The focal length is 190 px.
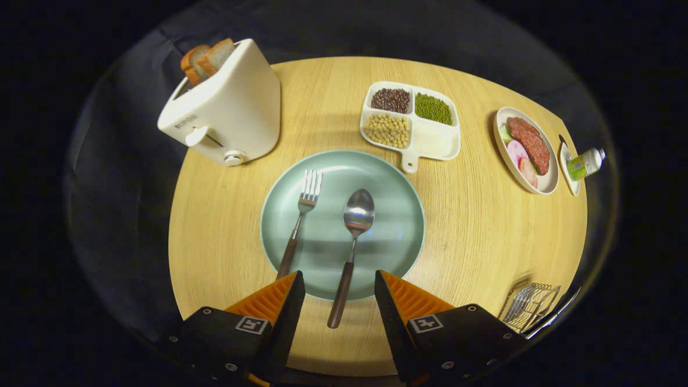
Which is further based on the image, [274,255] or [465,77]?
[465,77]

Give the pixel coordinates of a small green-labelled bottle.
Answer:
(586,163)

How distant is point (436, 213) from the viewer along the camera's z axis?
24.4 centimetres

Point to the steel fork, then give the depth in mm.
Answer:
(299, 225), 240 mm

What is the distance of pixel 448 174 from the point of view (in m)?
0.254

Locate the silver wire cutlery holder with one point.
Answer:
[529,306]

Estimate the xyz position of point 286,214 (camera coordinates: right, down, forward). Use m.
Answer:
(-0.076, 0.032, 0.242)

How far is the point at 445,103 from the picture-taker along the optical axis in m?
0.274

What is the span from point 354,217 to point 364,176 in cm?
6.6

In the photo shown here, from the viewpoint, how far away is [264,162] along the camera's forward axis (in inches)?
10.84

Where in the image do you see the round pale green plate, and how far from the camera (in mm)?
(393, 184), 239 mm

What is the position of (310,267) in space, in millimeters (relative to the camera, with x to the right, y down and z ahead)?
(-43, 109, 226)

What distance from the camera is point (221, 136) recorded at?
17.8 cm

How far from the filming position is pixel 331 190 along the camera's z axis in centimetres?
25.0

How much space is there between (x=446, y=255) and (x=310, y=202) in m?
0.209

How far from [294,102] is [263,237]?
27.4 cm

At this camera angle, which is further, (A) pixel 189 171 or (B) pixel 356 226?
(A) pixel 189 171

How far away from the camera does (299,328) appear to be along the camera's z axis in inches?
8.64

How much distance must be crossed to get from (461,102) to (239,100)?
0.381m

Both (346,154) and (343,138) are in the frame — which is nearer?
(346,154)

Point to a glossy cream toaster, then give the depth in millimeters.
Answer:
[224, 106], 143 millimeters

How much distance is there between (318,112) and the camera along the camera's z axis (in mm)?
297

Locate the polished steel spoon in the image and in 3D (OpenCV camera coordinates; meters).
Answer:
[351,254], at (0.009, 0.087, 0.226)
